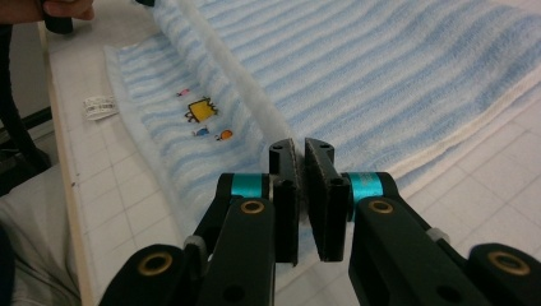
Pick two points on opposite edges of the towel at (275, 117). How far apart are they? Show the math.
Real size ~ 25.1 cm
Opposite edges: (123, 117), (509, 117)
Size in the image = 509 - 123 = 386 px
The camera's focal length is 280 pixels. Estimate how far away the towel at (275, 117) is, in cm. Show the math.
Distance from the camera = focal length * real size / size in the image = 280 * 25.1 / 386 = 18.2 cm
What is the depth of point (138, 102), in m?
0.21
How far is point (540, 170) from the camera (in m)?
0.14
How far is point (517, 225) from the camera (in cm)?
12.6
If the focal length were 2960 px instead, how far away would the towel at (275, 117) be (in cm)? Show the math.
Distance from the camera = focal length * real size / size in the image = 2960 * 25.1 / 386 = 192.5 cm
